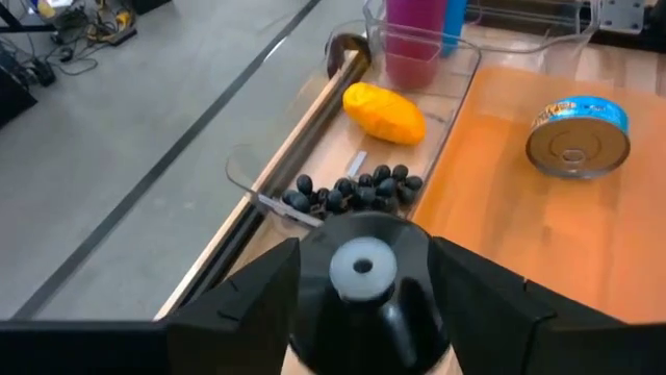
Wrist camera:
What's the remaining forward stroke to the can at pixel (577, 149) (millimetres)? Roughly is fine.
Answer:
232 mm in the pointing direction.
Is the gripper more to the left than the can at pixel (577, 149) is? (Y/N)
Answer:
Y
